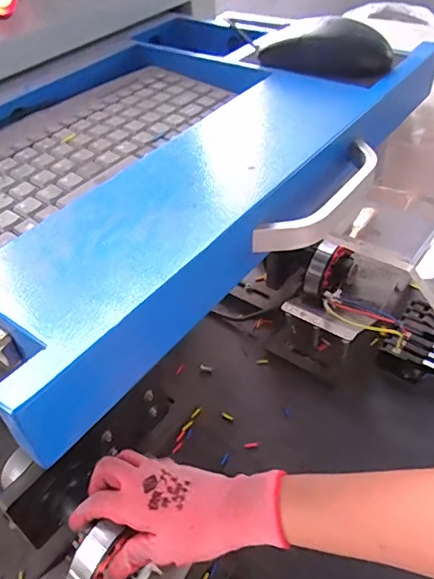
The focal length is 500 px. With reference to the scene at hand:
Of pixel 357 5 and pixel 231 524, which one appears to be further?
pixel 357 5

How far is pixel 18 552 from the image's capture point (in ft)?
1.667

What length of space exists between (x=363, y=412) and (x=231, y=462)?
0.170 meters

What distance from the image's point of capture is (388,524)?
0.326 metres

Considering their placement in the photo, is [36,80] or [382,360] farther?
[382,360]

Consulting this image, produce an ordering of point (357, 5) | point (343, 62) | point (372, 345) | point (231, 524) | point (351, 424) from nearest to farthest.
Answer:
1. point (231, 524)
2. point (343, 62)
3. point (351, 424)
4. point (372, 345)
5. point (357, 5)

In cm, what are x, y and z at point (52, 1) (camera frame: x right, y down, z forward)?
(-15.7, -27.4, 47.5)

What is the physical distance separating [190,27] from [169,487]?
477 mm

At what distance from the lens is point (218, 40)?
546mm

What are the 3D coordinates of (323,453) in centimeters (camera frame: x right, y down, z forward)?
(12.3, 18.8, 57.5)

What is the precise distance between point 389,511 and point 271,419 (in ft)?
0.926

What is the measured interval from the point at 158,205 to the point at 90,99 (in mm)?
215

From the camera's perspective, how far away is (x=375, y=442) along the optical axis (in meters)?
0.575

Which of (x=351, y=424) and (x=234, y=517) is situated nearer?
(x=234, y=517)

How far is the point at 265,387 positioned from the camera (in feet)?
2.069

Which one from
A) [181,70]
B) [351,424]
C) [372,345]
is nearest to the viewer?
[181,70]

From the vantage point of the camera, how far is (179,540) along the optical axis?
36.6 cm

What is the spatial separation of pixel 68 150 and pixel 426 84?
1.147ft

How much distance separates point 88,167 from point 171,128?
0.268ft

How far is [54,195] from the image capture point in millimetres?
352

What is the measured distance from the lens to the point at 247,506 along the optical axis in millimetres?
365

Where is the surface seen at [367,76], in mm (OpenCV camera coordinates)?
(126, -178, 423)

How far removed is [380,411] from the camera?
1.971 ft
